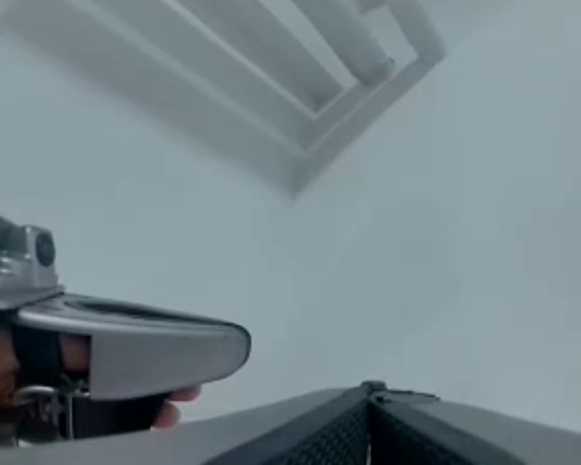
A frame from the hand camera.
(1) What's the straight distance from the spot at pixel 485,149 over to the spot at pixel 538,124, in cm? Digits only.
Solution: 14
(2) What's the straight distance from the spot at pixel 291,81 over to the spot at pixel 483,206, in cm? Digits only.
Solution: 87
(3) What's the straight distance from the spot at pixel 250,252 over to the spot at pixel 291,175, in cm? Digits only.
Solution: 33
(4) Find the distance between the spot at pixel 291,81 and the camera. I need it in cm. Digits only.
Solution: 114
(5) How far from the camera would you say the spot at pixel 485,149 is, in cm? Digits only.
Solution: 64
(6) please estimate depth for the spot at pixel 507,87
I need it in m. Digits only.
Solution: 0.64
